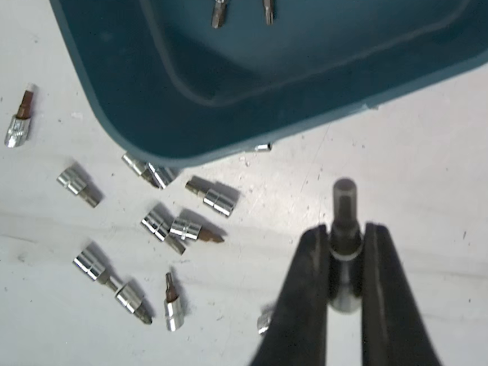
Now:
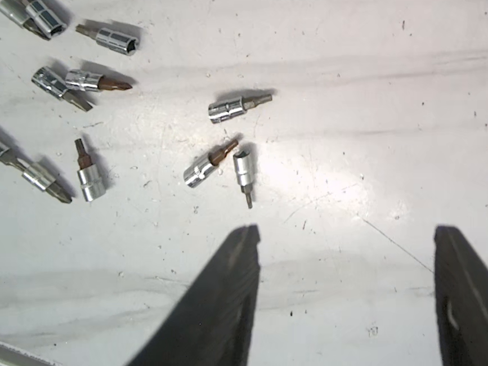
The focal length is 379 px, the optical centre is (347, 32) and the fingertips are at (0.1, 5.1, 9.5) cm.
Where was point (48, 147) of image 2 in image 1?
[138, 271]
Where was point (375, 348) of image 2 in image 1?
out of view
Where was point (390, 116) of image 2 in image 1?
[440, 305]
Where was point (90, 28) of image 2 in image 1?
[198, 187]
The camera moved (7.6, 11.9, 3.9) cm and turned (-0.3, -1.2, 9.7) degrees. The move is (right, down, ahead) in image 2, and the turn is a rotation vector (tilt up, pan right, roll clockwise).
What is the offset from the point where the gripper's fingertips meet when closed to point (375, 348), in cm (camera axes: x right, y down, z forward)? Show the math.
In image 1: out of view, so can't triangulate
Depth by eye ≈ 24.6 cm
Right of the camera ≈ 1.8 cm
Down from the camera ≈ 19.2 cm
Offset = (right, down, depth) - fingertips = (1.8, 19.2, 24.6) - (0.1, 5.1, 9.5) = (1.7, 14.1, 15.1) cm
Between the fingers? no
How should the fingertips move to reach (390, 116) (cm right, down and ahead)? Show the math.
In image 1: (440, 305)
Lens distortion: small, but non-square pixels can throw off triangulation
Depth by eye ≈ 23.1 cm
Right of the camera ≈ 2.6 cm
Down from the camera ≈ 4.8 cm
Offset = (right, down, depth) - fingertips = (2.6, 4.8, 23.1) - (0.1, 5.1, 9.5) = (2.5, -0.3, 13.6) cm
Between the fingers? no
